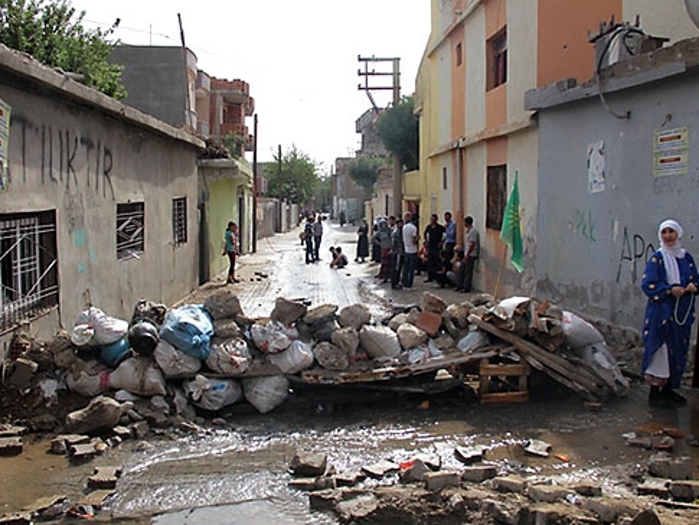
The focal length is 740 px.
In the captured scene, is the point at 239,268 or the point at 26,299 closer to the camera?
the point at 26,299

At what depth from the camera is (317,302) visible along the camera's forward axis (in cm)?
1508

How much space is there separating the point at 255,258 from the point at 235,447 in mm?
23693

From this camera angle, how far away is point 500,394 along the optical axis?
6893 millimetres

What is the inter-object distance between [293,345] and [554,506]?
3209 mm

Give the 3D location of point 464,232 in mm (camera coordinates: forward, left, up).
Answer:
(17253, -2683, 688)

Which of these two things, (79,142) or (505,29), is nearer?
(79,142)

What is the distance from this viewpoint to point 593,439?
5826mm

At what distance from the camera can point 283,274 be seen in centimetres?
2214

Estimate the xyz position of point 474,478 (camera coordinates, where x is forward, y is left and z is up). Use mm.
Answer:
(4791, -810, -1392)

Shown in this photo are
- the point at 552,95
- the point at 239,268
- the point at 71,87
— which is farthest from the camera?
the point at 239,268

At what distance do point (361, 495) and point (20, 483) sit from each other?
2376 millimetres

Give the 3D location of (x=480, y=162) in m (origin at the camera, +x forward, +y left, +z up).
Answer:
(16.29, -2.88, 2.20)

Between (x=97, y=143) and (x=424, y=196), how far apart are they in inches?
595

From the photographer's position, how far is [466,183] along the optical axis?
695 inches

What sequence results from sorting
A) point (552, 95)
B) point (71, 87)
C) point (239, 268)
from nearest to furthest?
point (71, 87) → point (552, 95) → point (239, 268)

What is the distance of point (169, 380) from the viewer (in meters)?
6.69

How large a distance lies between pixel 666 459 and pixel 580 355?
220 centimetres

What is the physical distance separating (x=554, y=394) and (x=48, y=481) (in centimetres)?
447

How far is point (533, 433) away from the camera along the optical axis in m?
6.04

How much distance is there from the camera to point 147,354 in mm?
6714

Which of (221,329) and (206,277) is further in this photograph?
(206,277)

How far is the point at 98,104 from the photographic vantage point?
885 cm
